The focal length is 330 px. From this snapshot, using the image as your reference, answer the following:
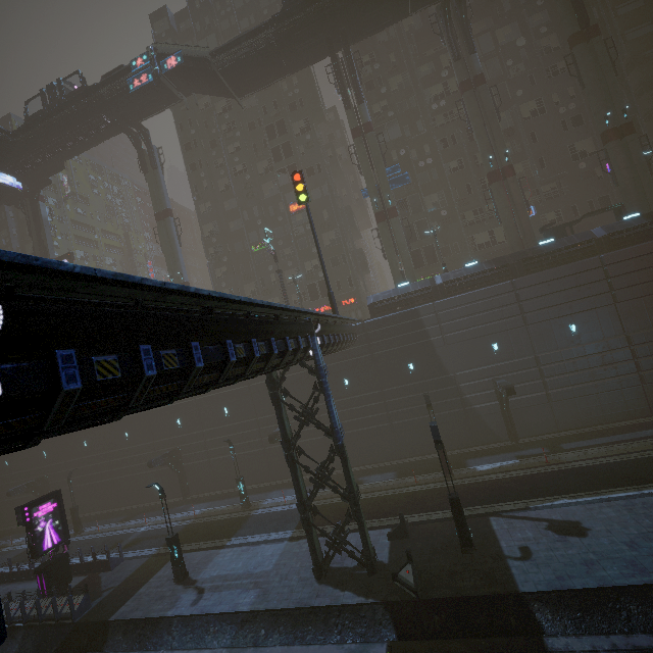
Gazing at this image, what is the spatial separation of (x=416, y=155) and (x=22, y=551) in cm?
5562

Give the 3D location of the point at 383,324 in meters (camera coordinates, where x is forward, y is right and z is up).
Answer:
(27.64, 4.79, 0.13)

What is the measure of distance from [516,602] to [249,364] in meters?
13.0

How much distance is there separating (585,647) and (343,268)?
35.1 meters

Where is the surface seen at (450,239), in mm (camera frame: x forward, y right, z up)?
(36938, 14025, 9869)

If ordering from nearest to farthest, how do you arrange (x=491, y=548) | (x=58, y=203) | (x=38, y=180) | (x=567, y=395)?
(x=491, y=548) → (x=567, y=395) → (x=38, y=180) → (x=58, y=203)

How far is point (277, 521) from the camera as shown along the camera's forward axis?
22156 millimetres

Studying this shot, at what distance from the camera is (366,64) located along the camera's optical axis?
38.1 meters

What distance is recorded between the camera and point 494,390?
25531mm

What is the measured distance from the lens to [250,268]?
4325cm

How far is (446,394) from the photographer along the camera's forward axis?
86.4 ft

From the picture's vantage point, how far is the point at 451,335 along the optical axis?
86.2ft

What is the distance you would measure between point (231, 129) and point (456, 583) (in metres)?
49.8

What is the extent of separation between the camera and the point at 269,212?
42688 mm

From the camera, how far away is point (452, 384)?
1033 inches

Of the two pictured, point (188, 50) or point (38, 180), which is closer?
point (188, 50)

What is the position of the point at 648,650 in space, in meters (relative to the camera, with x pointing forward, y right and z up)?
(9.39, 9.26, -9.32)

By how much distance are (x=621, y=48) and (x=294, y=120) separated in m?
35.2

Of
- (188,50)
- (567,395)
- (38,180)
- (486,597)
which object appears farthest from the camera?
(38,180)

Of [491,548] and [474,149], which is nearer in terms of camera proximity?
[491,548]

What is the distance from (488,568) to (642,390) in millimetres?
19468

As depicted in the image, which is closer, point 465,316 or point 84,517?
point 465,316

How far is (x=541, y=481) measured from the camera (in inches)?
736
